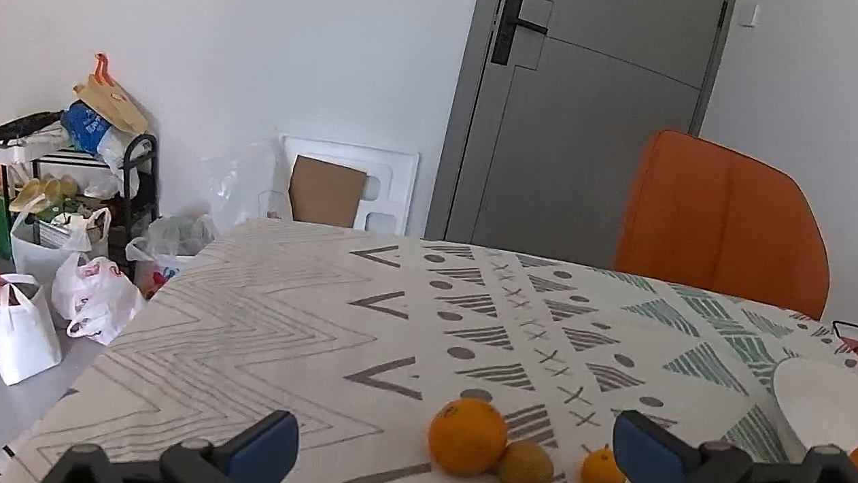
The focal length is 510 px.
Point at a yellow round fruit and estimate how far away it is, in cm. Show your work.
Location: (469, 435)
Opposite edges: (427, 437), (506, 437)
Span in pixels = 506 − 427 = 79 px
True span ≈ 3.7 cm
Distance = focal length × true span ÷ span in pixels = 510 × 3.7 ÷ 79 = 23.9 cm
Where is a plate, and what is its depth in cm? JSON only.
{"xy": [828, 405], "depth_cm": 33.7}
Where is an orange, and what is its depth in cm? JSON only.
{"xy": [601, 475], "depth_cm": 23.6}
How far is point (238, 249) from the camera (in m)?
0.392
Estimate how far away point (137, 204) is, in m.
1.443
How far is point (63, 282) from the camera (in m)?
1.090
